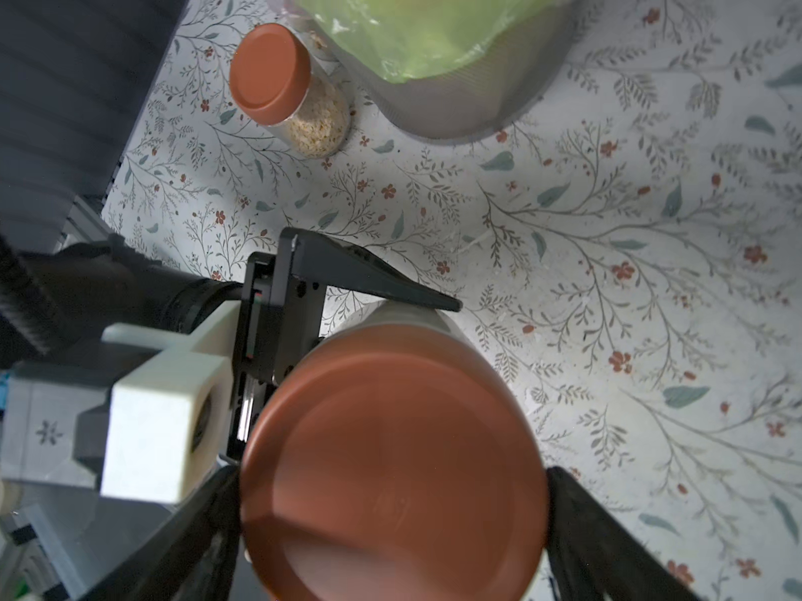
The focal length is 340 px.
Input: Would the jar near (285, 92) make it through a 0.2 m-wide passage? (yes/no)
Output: Yes
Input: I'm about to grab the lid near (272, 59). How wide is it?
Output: 8.2 cm wide.
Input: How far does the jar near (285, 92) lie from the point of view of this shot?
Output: The jar near (285, 92) sits about 31.0 cm away.
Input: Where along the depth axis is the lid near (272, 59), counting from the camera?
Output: The lid near (272, 59) sits about 31.5 cm away.
